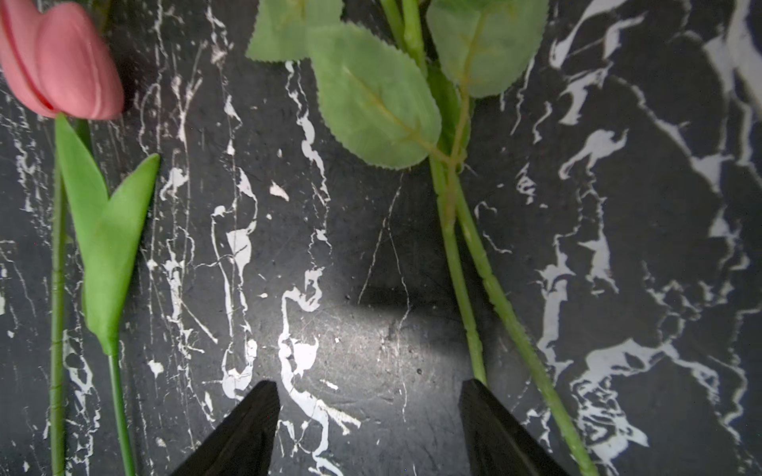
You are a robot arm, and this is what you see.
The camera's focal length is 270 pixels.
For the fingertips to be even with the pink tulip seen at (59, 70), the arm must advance 68 mm.
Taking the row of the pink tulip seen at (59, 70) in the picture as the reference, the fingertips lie below it.
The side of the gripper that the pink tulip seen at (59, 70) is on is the left.
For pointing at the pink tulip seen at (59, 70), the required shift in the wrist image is up.
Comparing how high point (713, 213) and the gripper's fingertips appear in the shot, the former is higher.
